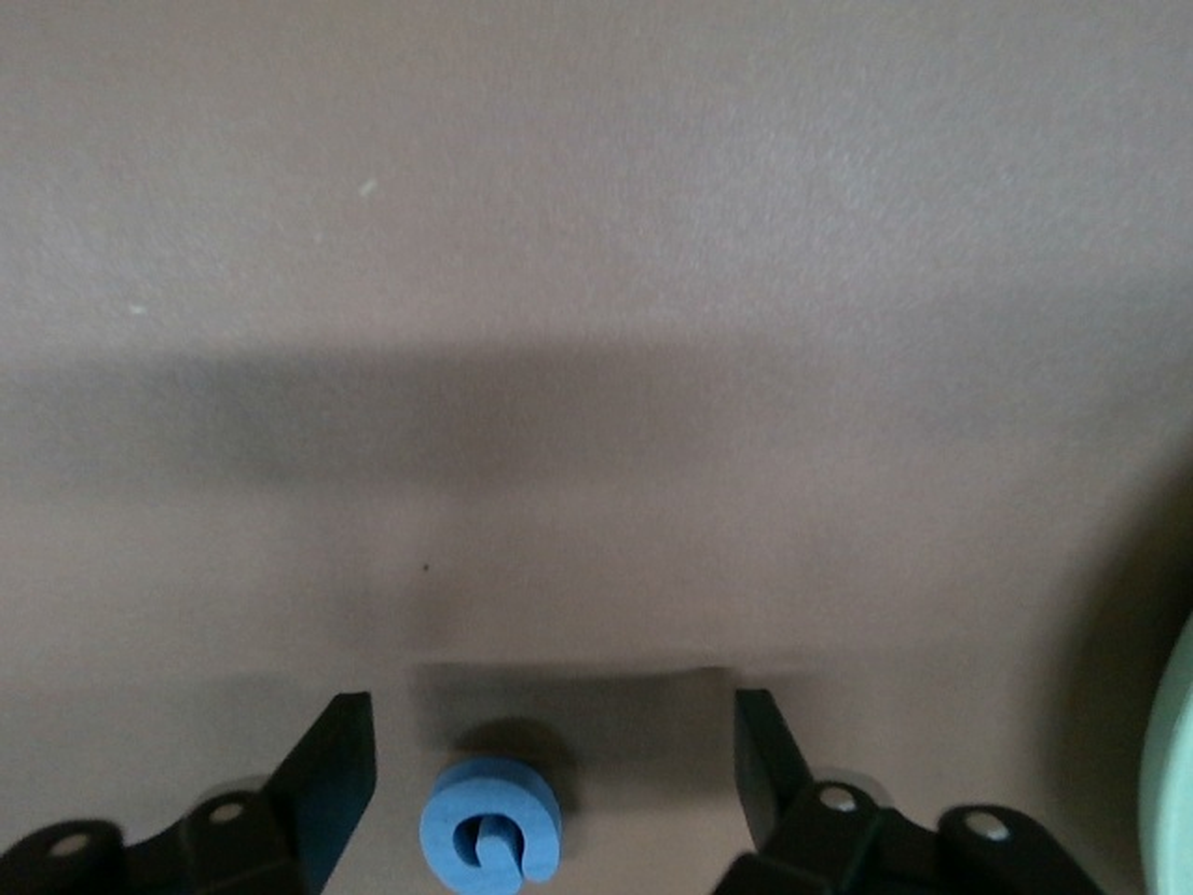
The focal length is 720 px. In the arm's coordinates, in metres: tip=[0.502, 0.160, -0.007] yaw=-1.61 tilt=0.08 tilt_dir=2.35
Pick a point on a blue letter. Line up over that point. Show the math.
Blue letter: pixel (487, 832)
Spot straight below the gripper: (553, 713)
Gap right in the image ≈ -0.014 m
Gap up in the image ≈ -0.025 m
Image right, in the arm's axes = (cos(yaw), sin(yaw)) = (cos(-1.61), sin(-1.61)) = (-0.039, -0.999)
Image up, in the arm's axes = (-sin(yaw), cos(yaw)) = (0.999, -0.039)
Move = gap right × image right + gap up × image up = -0.014 × (-0.039, -0.999) + (-0.025) × (0.999, -0.039) = (-0.024, 0.015) m
New position = tip + move = (0.502, 0.160) + (-0.024, 0.015) = (0.478, 0.175) m
Distance to move = √((-0.024)² + 0.015²) = 0.028 m
Lined up before the move (within 0.02 m)? 0.028 ≥ 0.02, so no
